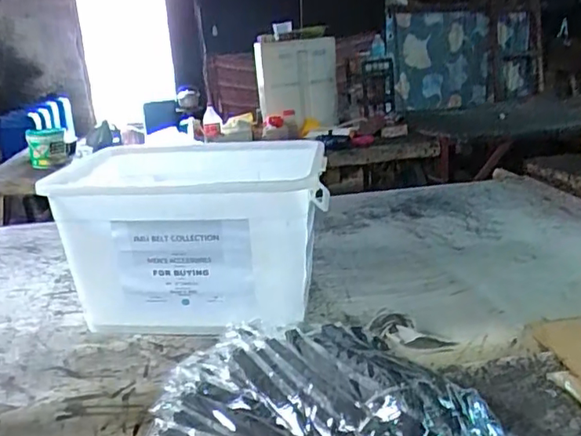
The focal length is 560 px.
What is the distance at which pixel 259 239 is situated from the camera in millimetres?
1187

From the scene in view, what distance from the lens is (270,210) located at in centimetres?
115.0

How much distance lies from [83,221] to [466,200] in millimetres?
1606

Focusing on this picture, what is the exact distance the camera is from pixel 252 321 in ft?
4.09

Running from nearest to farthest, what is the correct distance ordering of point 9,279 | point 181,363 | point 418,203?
point 181,363, point 9,279, point 418,203

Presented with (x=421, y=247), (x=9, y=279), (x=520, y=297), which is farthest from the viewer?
(x=421, y=247)

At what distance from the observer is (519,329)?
4.103 ft

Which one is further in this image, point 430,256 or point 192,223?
point 430,256

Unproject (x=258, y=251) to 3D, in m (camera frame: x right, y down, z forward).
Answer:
(-0.068, 0.071, 1.198)

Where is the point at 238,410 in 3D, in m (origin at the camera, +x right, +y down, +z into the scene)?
(-0.089, 0.332, 0.975)

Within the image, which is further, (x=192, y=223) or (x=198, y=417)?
(x=192, y=223)

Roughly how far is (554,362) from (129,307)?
0.90 metres

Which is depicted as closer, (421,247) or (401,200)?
(421,247)

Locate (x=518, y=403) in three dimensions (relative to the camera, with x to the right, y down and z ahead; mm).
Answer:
(410, 334, 1015)

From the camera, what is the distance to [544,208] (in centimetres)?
208.9

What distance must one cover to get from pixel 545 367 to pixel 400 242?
0.78 m

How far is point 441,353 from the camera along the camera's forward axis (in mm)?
1172

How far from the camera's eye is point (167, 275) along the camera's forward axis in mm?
1229

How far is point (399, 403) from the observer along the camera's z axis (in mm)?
816

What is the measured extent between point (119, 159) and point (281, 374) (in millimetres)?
824

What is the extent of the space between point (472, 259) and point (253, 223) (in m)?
0.79

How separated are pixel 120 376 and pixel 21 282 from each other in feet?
2.02

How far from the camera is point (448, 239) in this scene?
5.983ft
